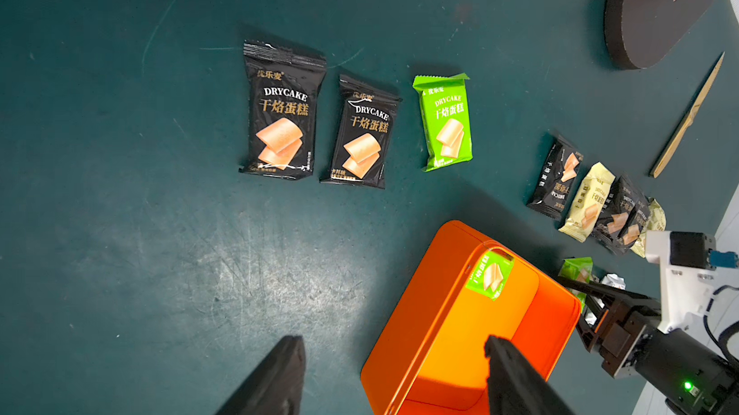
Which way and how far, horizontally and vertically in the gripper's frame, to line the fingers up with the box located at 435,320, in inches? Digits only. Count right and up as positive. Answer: 1.3, -4.6
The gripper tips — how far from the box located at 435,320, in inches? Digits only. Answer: 6.5
